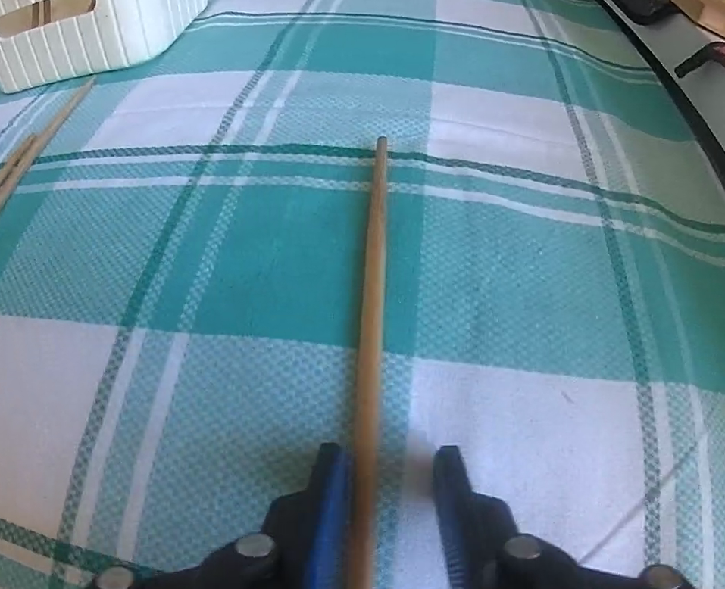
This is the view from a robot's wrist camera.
Prompt: Estimate how far from the lens pixel (501, 88) is.
Response: Looks like 24.0 cm.

Prompt: Estimate how far from the lens pixel (52, 213) is.
Response: Looks like 18.0 cm.

Prompt: Estimate how far from the lens pixel (589, 510) is.
Response: Looks like 11.3 cm.

Prompt: Estimate how far from the lens pixel (64, 60) is.
Response: Looks like 24.3 cm.

Prompt: Estimate how far from the lens pixel (682, 300) is.
Response: Looks like 15.8 cm.

